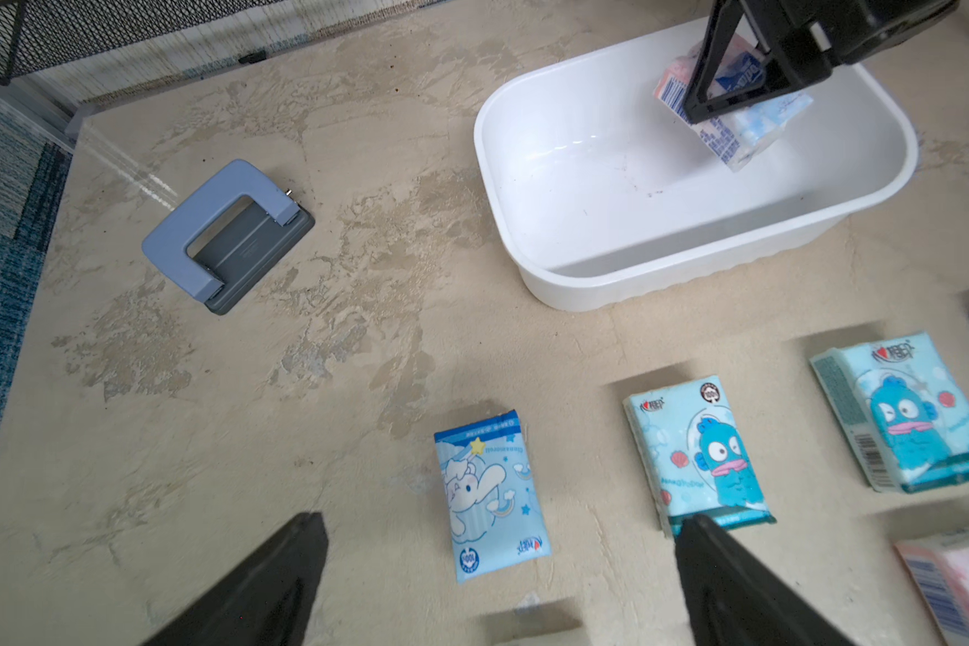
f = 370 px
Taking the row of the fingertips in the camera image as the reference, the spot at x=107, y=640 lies below it.
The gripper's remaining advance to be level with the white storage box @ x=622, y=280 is 125 millimetres.
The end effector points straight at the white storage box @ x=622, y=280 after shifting 63 millimetres right and 15 millimetres up.
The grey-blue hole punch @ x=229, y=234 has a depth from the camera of 304 millimetres.
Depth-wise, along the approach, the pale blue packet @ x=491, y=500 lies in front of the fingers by 74 millimetres.
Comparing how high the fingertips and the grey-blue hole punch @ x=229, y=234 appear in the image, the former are lower.
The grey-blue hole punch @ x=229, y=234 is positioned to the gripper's left.
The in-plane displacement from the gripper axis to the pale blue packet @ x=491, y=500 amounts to 7 millimetres left and 82 millimetres down.
